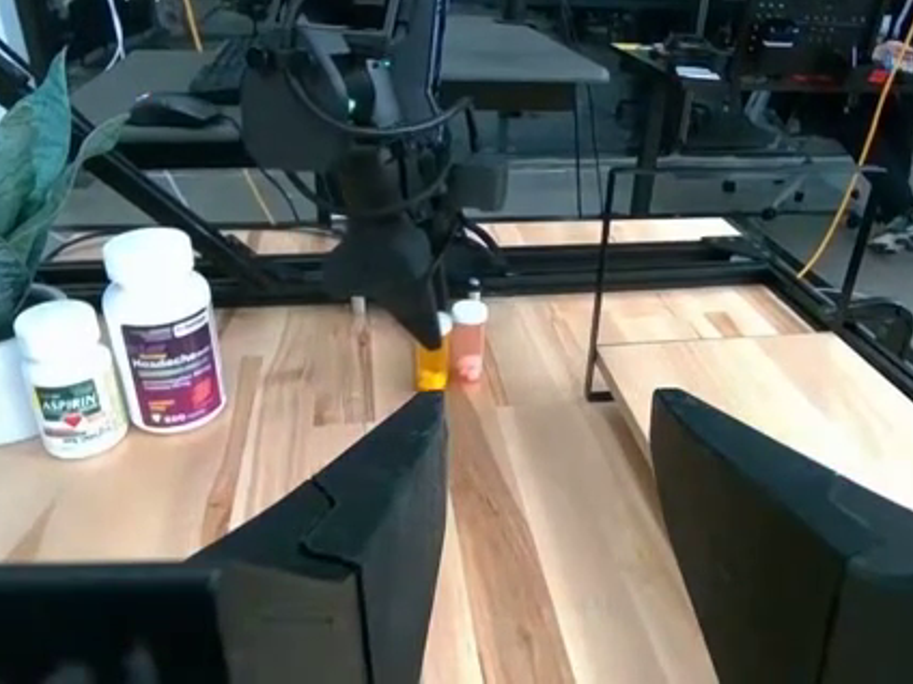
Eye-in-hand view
Is nudging the white cap at x=57, y=325 to the left in the camera frame the way to close the gap between it and the gripper?
=> no
In a per-half count of items, which half's total, left or right, does the white cap at x=57, y=325 add to?
=> left
